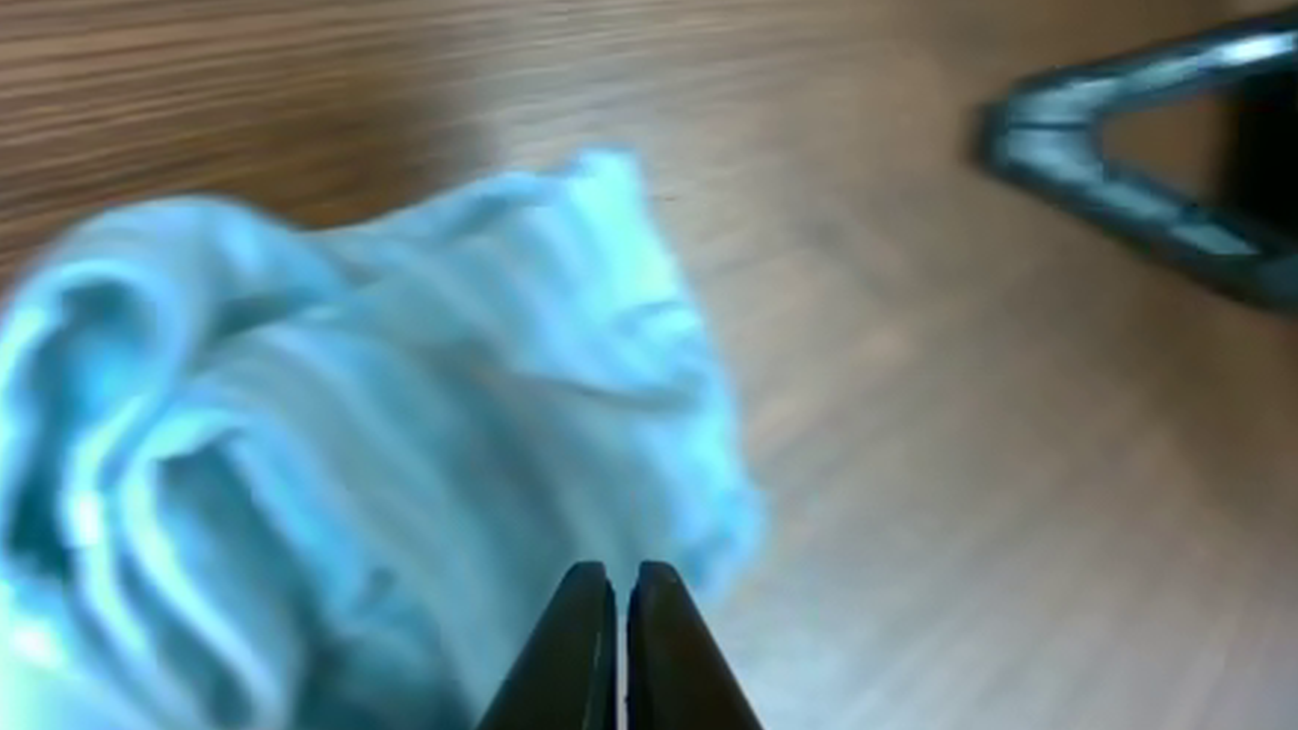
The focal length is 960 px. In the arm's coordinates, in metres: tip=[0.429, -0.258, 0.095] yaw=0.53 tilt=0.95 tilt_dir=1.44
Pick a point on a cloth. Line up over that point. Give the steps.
Cloth: at (172, 571)
Where the gripper would land: (344, 571)
Error right in the picture ≈ -0.024 m
Error up in the picture ≈ 0.000 m
Picture right, in the arm's axes = (cos(yaw), sin(yaw)) = (cos(0.53), sin(0.53)) = (0.863, 0.506)
Picture up, in the arm's axes = (-sin(yaw), cos(yaw)) = (-0.506, 0.863)
Move = error right × picture right + error up × picture up = -0.024 × (0.863, 0.506) + 0.000 × (-0.506, 0.863) = (-0.021, -0.012) m
Target = tip + move = (0.429, -0.258) + (-0.021, -0.012) = (0.408, -0.270) m
Distance to move = √((-0.021)² + (-0.012)²) = 0.024 m
Lined up before moving (within 0.02 m)? 0.024 ≥ 0.02, so no
